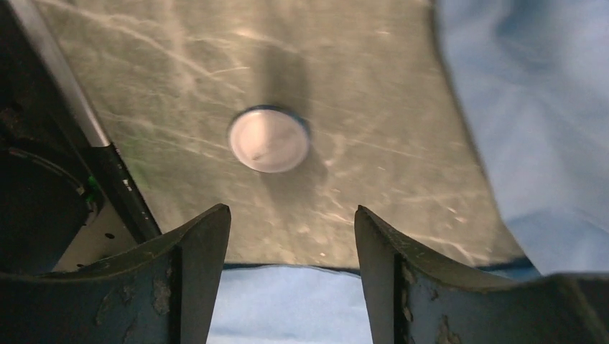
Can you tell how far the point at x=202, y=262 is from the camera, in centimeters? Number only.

10.8

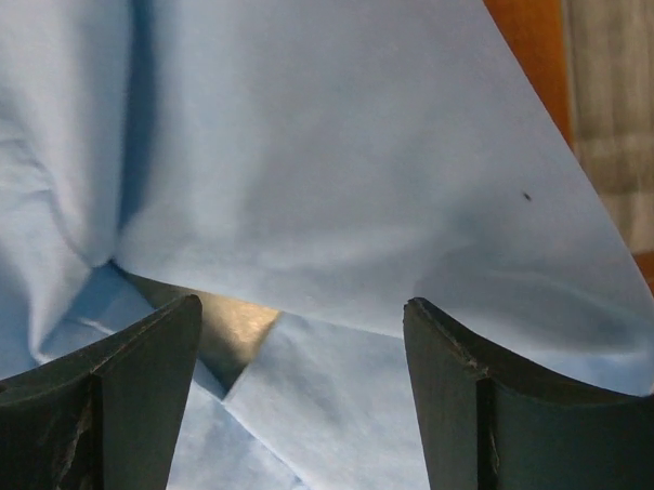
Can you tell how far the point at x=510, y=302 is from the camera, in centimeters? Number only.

15.4

